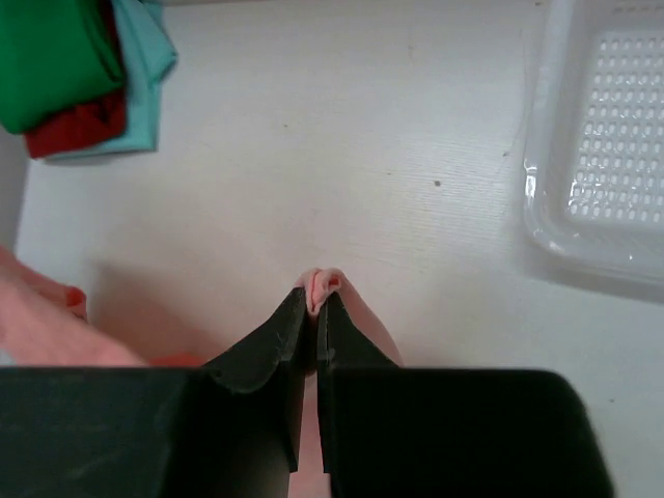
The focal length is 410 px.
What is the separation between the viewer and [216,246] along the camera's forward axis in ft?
1.813

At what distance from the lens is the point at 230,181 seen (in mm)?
549

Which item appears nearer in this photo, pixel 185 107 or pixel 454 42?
pixel 454 42

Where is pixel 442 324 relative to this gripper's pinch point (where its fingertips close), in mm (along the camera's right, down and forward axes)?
(125, 58, 287)

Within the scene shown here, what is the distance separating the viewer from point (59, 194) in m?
0.681

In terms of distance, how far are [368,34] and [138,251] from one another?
441mm

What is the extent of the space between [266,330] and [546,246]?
28.0 cm

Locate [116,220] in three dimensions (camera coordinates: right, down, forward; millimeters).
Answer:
(-336, -54, 628)

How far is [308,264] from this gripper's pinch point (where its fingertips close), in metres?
0.350

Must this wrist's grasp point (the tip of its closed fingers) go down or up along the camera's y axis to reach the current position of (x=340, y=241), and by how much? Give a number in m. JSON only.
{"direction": "up", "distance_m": 0.033}

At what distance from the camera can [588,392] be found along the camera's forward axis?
383 mm

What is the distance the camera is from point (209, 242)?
55.8cm

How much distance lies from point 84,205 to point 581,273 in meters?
0.705

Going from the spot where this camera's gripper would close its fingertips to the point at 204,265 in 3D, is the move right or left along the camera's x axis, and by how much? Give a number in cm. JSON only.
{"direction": "left", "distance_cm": 16.9}

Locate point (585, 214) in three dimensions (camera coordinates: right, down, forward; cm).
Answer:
(24.6, -4.0, 39.0)

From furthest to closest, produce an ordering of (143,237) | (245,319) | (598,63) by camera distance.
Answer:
(143,237) > (245,319) > (598,63)

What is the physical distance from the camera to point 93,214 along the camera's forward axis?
0.647m

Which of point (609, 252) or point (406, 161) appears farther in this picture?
point (406, 161)

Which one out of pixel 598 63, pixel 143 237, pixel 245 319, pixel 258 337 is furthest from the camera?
pixel 143 237

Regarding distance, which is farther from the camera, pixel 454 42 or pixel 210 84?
pixel 210 84

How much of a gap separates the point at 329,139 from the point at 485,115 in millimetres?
179

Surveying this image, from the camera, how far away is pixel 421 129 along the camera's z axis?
0.455 meters

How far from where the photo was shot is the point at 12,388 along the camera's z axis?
33mm

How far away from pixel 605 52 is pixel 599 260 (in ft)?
0.748

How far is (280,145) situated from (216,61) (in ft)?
0.557

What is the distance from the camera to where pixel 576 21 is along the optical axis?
337 millimetres

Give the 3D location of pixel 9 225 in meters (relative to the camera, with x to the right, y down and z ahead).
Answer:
(-0.577, -0.053, 0.719)
